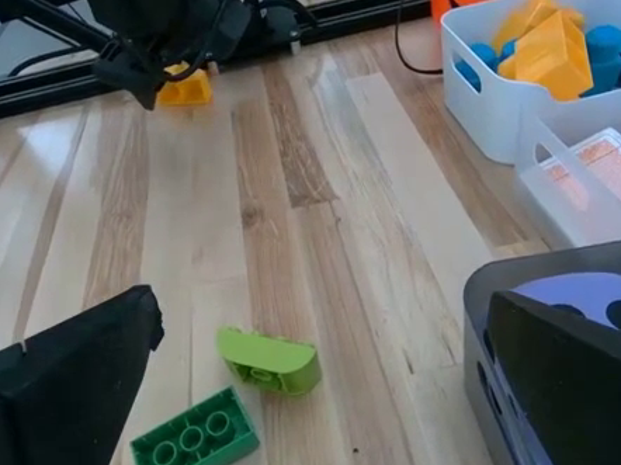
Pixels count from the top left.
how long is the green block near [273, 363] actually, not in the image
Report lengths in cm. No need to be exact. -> 6 centimeters
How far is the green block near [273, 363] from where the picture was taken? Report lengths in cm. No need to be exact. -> 26 centimeters
